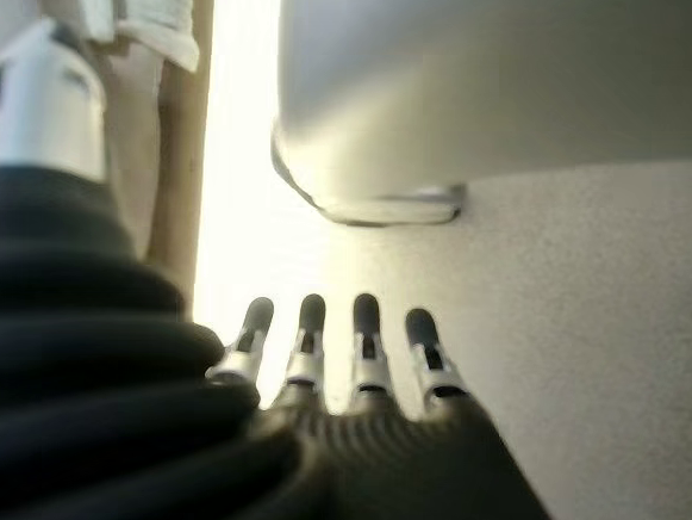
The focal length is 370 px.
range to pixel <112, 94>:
27.7 cm
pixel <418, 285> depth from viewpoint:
52.1 cm
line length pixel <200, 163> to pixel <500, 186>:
38.6 cm
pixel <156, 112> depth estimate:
32.0 cm
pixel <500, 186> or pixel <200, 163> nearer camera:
Pixel <200, 163>
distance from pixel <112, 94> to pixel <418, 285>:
40.5 cm
